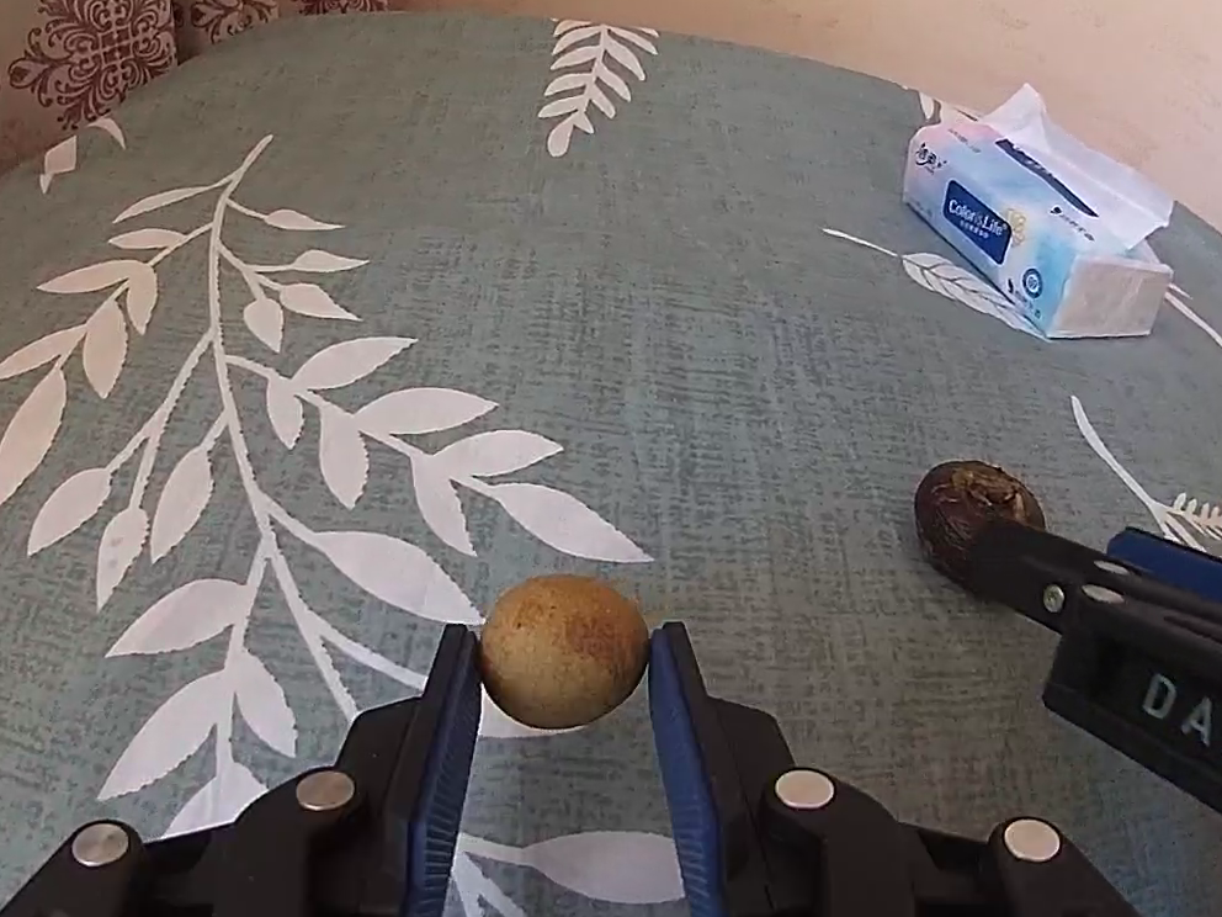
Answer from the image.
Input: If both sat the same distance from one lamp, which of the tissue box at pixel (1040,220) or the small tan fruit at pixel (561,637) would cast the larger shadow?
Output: the tissue box
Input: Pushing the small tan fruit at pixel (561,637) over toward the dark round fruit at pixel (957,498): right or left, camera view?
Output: right
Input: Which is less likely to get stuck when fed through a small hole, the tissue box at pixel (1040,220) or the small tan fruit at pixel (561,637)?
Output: the small tan fruit
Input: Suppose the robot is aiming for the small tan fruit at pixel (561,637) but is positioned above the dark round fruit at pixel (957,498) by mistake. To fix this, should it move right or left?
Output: left
